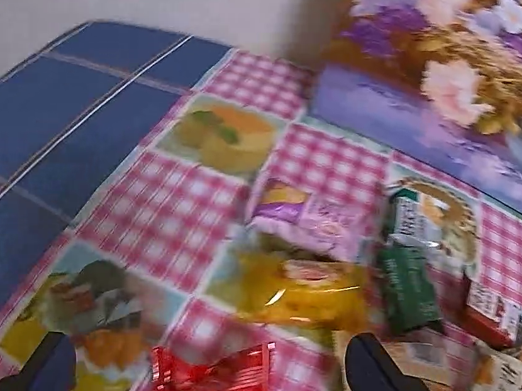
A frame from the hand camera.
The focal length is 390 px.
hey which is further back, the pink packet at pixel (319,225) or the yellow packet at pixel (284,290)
Probably the pink packet.
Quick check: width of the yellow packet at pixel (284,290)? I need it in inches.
Approximately 1.9 in.
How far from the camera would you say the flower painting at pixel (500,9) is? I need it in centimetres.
Roughly 26.7 cm from the viewpoint.
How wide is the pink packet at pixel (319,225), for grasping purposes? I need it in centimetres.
Somewhere near 4.9 cm.
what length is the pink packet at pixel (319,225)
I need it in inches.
About 4.1 in.
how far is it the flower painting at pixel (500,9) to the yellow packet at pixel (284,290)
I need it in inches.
Roughly 14.8 in in a straight line.
